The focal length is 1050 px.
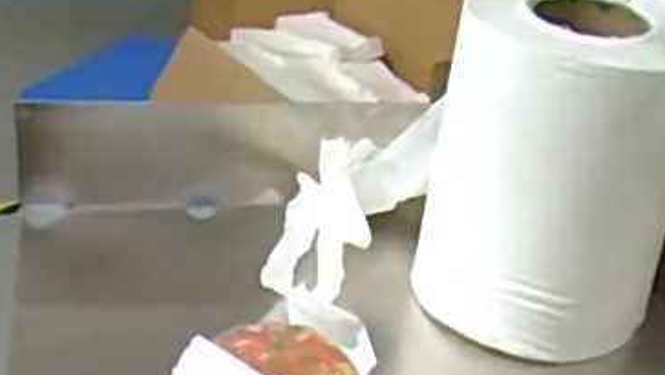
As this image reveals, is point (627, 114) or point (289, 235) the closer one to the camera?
point (627, 114)

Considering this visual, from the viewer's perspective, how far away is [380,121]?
894 mm

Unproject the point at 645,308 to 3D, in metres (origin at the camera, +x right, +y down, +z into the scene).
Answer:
(0.233, 0.090, 0.801)

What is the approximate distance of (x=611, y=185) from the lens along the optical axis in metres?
0.689

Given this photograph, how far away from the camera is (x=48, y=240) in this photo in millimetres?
830

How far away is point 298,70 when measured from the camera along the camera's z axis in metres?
2.373

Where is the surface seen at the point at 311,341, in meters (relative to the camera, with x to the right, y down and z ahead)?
(-0.012, 0.088, 0.609)

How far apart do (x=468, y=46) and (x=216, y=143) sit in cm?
26.9

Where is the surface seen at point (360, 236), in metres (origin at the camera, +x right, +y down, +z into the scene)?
(0.022, 0.038, 0.817)

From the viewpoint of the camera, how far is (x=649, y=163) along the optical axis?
0.690 meters

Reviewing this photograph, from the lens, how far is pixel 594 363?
780 millimetres

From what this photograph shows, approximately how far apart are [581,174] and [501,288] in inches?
3.87

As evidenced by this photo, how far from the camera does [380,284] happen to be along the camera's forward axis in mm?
904

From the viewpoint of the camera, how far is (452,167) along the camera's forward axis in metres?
0.775

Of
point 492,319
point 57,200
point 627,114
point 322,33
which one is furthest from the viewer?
point 322,33

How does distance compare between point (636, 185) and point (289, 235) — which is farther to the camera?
point (289, 235)

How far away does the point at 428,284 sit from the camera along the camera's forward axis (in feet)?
2.610

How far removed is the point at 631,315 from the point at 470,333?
0.121 meters

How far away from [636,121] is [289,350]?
26.1cm

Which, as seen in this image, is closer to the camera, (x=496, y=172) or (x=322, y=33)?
(x=496, y=172)

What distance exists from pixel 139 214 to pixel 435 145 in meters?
0.250

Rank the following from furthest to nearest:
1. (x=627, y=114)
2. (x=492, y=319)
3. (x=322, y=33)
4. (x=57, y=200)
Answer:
1. (x=322, y=33)
2. (x=57, y=200)
3. (x=492, y=319)
4. (x=627, y=114)

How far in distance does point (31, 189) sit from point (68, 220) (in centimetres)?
6.9
